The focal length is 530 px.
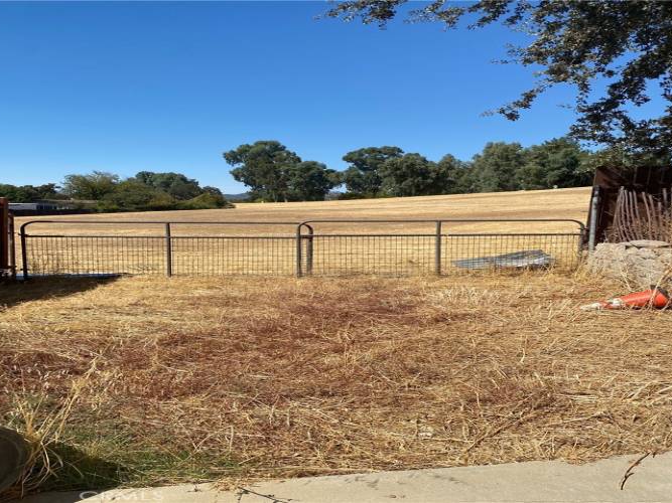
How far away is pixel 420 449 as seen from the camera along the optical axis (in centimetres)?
307

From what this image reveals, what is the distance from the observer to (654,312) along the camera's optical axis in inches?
247

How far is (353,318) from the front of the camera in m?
6.09

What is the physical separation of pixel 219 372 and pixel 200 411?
2.49ft

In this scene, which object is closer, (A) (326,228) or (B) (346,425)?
(B) (346,425)

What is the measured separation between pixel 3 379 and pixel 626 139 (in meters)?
10.7

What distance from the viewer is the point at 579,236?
10.2 metres

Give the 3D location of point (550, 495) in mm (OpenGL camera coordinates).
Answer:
(1036, -1181, -2600)

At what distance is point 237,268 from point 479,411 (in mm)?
8709

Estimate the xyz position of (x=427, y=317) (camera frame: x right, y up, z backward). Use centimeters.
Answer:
(105, -76, -612)

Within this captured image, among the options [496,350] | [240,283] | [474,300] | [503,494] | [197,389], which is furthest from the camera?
[240,283]

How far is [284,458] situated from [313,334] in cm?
244

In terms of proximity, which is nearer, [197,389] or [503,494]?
[503,494]

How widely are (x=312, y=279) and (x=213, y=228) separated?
20.8m

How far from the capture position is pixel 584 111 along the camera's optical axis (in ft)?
33.5

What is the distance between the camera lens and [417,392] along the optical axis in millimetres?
3862

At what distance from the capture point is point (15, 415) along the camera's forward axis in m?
3.31

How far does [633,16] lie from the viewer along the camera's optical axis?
8.19 metres

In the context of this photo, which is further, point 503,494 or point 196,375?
point 196,375

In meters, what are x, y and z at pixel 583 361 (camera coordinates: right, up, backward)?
(2.09, -0.93, -4.54)

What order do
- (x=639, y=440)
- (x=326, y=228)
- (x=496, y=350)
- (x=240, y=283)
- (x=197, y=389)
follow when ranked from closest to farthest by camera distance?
1. (x=639, y=440)
2. (x=197, y=389)
3. (x=496, y=350)
4. (x=240, y=283)
5. (x=326, y=228)

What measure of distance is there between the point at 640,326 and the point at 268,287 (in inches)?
201

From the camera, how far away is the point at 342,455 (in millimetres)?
3017
